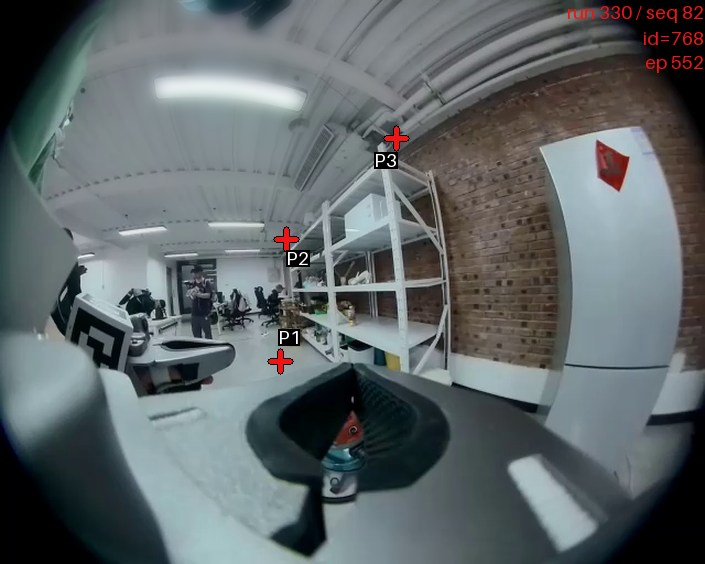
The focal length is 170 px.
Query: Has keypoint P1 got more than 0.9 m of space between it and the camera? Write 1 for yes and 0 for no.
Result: 1
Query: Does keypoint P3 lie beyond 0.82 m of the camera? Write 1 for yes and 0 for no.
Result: 1
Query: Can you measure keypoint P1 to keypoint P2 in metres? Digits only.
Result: 4.44
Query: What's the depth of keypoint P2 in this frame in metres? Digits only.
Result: 5.46
